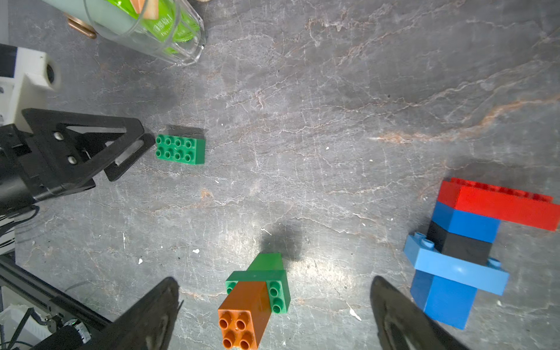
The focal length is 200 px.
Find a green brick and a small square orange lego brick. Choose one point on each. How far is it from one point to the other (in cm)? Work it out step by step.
Green brick: at (181, 150), depth ≈ 25.9 cm
Small square orange lego brick: at (243, 311), depth ≈ 15.9 cm
Gap in the image plane ≈ 16.6 cm
Depth gap = 25.9 - 15.9 = 10.0 cm
Total distance = sqrt(gap in the image plane^2 + depth gap^2) = sqrt(16.6^2 + 10.0^2) = 19.4 cm
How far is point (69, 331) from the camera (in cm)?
35.7
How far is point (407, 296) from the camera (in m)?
0.210
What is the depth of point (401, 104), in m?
0.196
